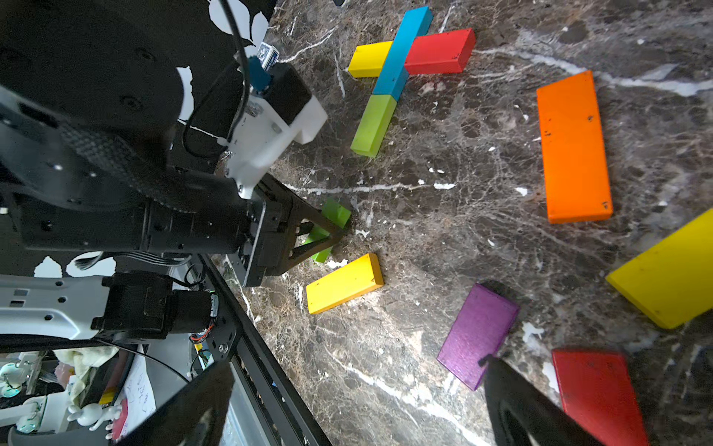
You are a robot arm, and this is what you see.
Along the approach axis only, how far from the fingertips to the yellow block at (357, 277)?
approx. 0.131m

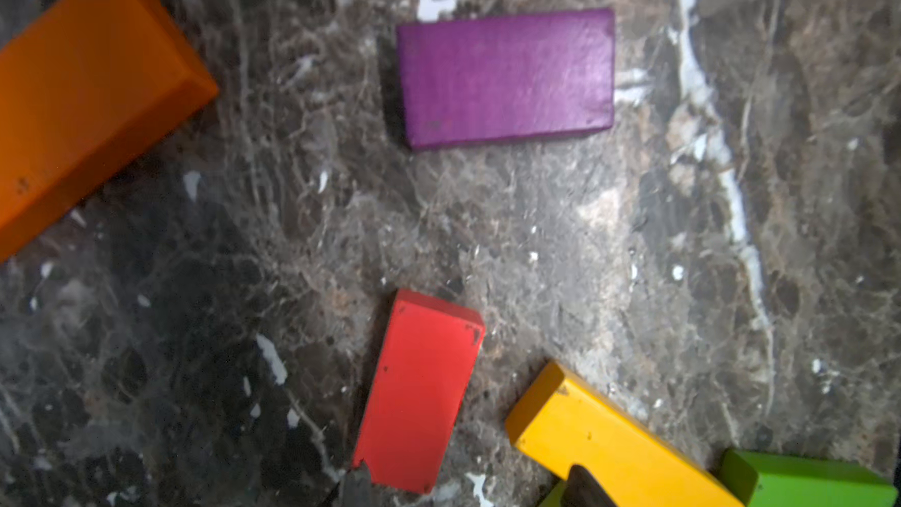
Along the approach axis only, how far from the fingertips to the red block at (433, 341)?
approx. 0.026m

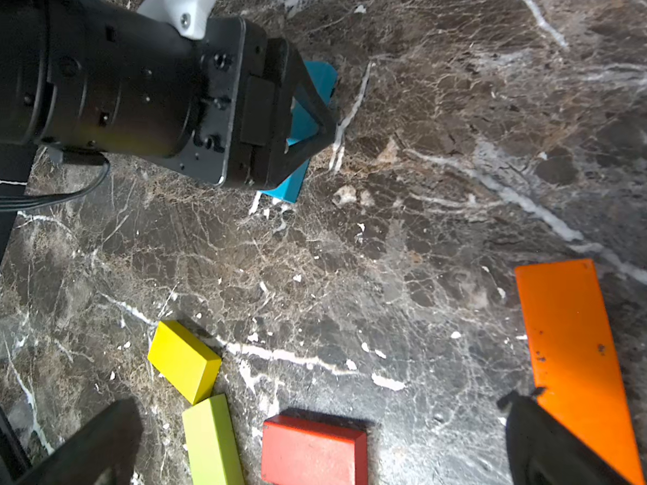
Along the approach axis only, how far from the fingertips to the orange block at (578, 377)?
approx. 0.038m

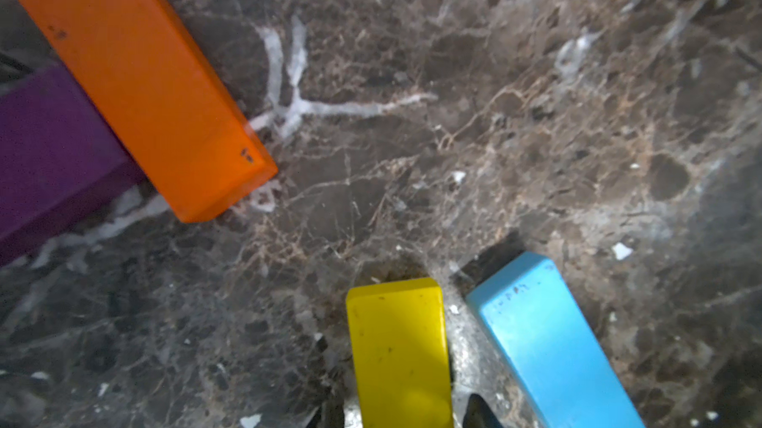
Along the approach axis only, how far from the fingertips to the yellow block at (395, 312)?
approx. 0.008m

